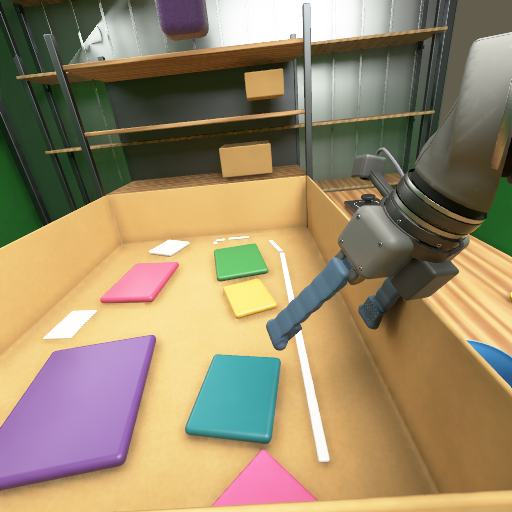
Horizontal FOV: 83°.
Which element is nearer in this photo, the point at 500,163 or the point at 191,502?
the point at 500,163

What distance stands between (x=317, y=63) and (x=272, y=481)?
7.968 feet

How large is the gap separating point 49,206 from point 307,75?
7.732ft

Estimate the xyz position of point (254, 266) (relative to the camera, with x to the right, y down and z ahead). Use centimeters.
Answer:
(-0.4, 2.6, 72.3)

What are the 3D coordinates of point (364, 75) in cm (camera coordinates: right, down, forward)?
(79.1, -131.6, 209.3)

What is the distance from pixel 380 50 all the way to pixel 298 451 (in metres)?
2.53

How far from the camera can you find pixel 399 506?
138 millimetres

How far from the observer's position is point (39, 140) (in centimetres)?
227.4

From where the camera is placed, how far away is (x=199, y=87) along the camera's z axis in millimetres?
1949

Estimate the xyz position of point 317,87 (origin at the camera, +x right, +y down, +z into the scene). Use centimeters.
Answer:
(45.5, -124.7, 212.5)

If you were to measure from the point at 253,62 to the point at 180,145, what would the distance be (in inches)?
29.07

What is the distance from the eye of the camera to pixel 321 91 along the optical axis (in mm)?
2136

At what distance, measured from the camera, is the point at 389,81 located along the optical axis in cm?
211.0

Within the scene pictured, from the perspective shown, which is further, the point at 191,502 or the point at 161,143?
the point at 161,143

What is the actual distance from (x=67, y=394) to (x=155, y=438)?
0.516 ft

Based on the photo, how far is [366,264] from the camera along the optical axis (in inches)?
8.69

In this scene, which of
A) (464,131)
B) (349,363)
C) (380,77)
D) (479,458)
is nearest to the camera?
(464,131)

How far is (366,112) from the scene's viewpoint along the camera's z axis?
219.6 cm

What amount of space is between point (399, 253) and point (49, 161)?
9.473 ft

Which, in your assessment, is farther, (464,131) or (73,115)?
(73,115)

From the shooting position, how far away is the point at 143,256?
89.1 centimetres

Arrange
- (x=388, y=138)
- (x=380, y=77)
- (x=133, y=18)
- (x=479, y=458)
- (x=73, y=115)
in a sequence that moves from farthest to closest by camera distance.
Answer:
(x=388, y=138) > (x=380, y=77) > (x=133, y=18) > (x=73, y=115) > (x=479, y=458)

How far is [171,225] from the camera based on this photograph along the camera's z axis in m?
0.97
